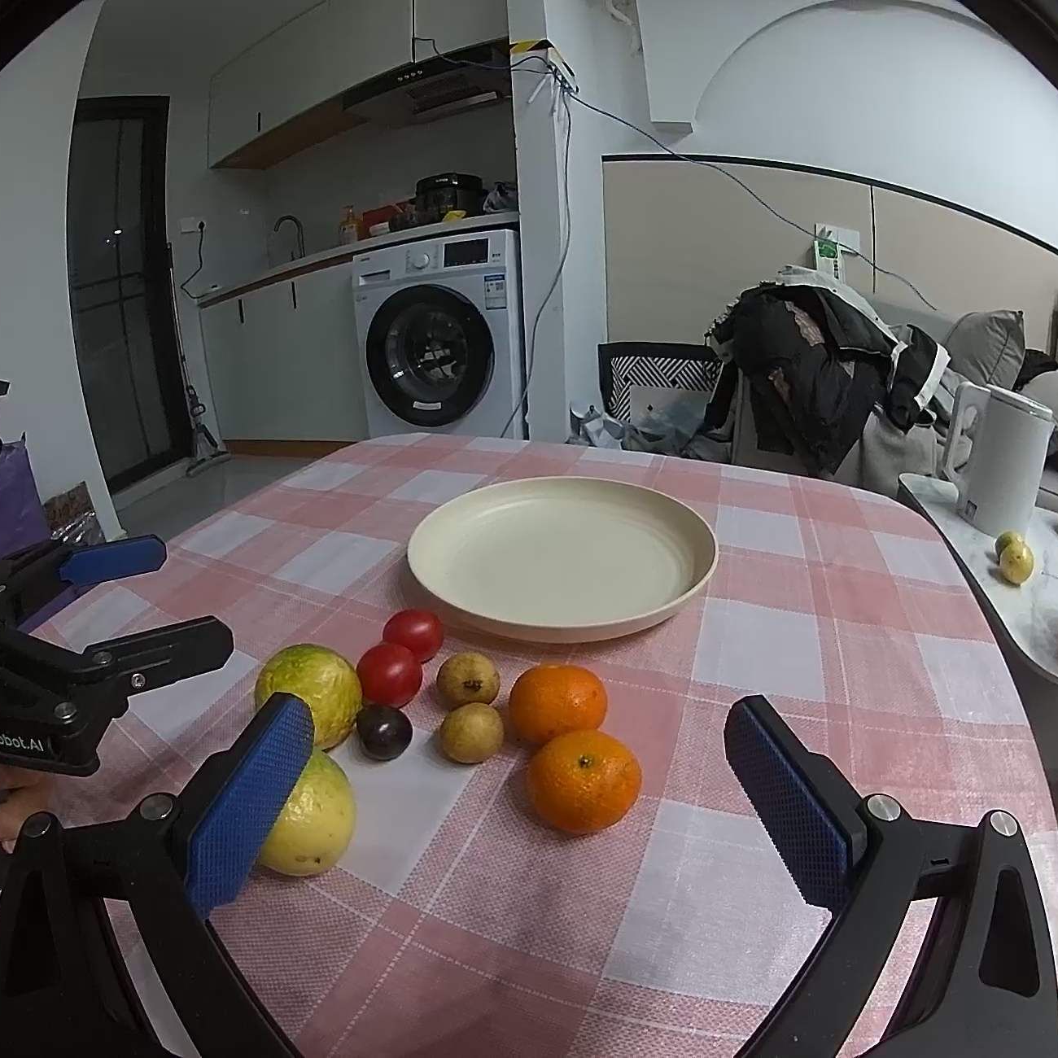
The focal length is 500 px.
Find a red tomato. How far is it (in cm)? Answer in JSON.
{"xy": [416, 630], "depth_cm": 24.7}
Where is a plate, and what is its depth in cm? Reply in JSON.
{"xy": [538, 560], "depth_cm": 33.6}
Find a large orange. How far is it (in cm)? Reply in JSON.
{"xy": [583, 780], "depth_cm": 15.8}
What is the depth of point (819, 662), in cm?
23.5
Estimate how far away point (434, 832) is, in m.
0.170
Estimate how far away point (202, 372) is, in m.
2.166
